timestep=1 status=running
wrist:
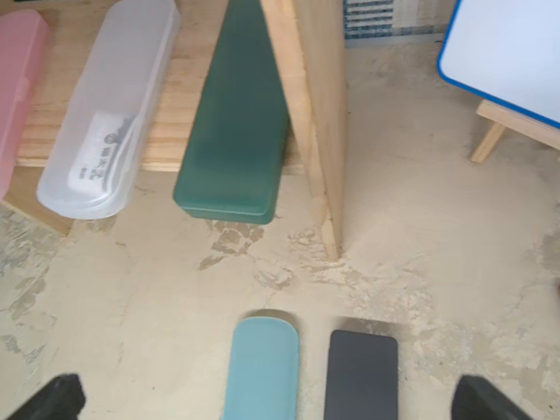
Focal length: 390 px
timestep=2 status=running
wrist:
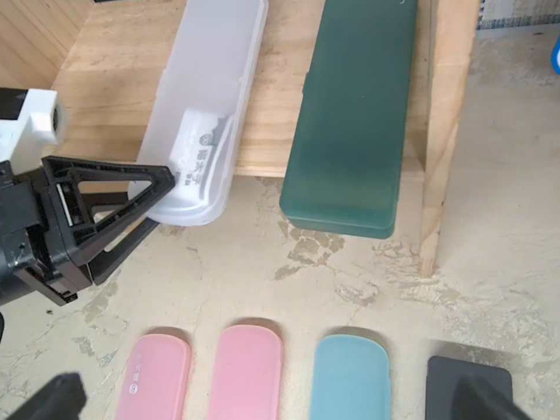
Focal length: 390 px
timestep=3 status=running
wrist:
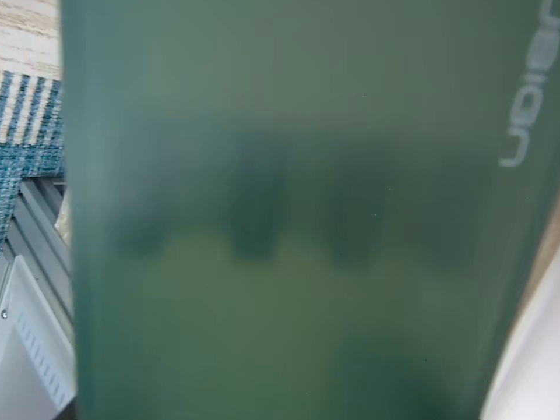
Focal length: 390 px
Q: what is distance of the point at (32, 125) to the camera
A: 36.8 cm
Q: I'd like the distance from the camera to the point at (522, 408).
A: 16.8 cm
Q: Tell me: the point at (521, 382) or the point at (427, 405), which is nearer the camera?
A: The point at (427, 405)
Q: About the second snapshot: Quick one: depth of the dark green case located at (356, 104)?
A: 26.5 cm
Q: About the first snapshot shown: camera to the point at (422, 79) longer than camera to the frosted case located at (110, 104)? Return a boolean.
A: True
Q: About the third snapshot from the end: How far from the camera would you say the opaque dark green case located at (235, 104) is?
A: 29.9 cm
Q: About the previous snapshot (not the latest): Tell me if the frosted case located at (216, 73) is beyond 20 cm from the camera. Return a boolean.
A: True
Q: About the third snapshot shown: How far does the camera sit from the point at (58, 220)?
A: 37.3 cm
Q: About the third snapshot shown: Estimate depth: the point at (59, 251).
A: 36.5 cm
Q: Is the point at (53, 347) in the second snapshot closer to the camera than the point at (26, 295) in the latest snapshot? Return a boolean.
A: False
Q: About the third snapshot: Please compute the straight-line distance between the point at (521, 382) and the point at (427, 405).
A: 12.6 cm
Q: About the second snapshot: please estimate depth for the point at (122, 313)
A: 52.0 cm
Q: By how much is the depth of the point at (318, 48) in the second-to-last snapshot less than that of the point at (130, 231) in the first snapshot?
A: 25.6 cm
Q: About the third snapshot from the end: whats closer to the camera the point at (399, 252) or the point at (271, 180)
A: The point at (271, 180)
